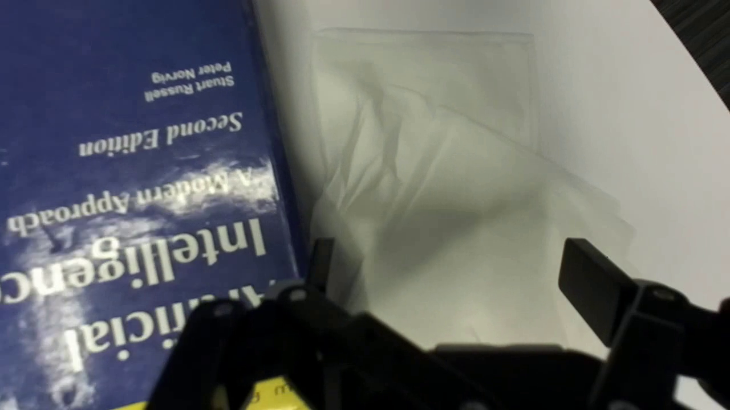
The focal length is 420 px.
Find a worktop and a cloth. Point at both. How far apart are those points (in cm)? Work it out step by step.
Worktop: pixel (598, 97), depth ≈ 24.2 cm
Cloth: pixel (467, 187), depth ≈ 22.9 cm
Difference in the image plane ≈ 9.5 cm
Depth difference = 24.2 - 22.9 = 1.3 cm
Distance = sqrt(difference in the image plane^2 + depth difference^2) = sqrt(9.5^2 + 1.3^2) = 9.6 cm
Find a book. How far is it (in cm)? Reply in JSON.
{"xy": [126, 114], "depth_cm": 16.7}
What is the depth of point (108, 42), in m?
0.167
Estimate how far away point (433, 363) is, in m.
0.081
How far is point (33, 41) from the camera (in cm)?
16.4
